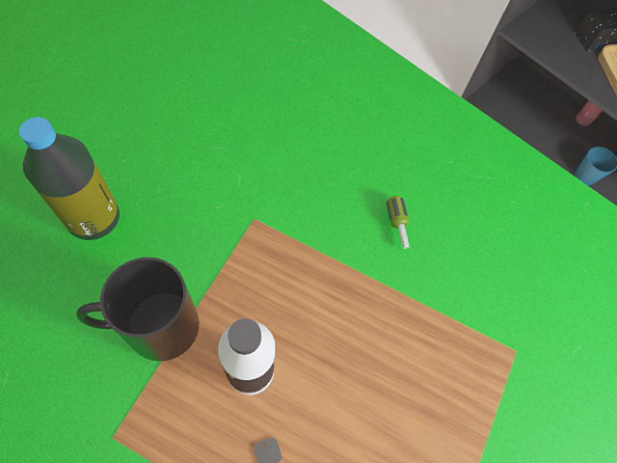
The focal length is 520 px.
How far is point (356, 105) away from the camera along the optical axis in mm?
799

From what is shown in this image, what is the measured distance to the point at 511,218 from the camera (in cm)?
73.2

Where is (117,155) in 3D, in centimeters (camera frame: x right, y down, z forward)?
(-26.9, -10.6, 73.1)

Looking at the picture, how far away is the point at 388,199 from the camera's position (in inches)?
27.94

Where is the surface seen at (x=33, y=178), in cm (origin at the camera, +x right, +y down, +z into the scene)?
(-29.2, -5.6, 55.1)

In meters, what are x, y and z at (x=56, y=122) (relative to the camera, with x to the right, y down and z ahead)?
(-0.362, -0.156, 0.747)

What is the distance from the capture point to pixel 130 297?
60.2 centimetres

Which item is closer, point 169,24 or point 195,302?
point 195,302

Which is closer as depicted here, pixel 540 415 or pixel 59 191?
pixel 59 191

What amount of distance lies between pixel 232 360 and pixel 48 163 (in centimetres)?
28.0

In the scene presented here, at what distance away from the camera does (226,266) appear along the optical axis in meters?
0.67

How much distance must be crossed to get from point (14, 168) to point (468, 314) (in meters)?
0.64

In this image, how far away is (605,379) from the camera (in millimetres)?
642

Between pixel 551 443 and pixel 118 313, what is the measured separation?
51.9cm

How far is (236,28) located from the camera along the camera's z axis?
2.791 feet

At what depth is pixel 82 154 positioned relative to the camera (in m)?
0.57

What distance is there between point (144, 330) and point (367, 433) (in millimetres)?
289

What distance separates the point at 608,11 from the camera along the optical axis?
141.1 centimetres

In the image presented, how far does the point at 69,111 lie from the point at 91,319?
13.59 inches

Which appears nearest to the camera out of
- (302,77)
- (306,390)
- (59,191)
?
(59,191)

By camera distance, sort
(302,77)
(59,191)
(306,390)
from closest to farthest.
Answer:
(59,191) → (306,390) → (302,77)

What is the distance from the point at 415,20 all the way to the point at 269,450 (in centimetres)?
171.0

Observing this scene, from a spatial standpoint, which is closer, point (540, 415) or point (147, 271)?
point (147, 271)
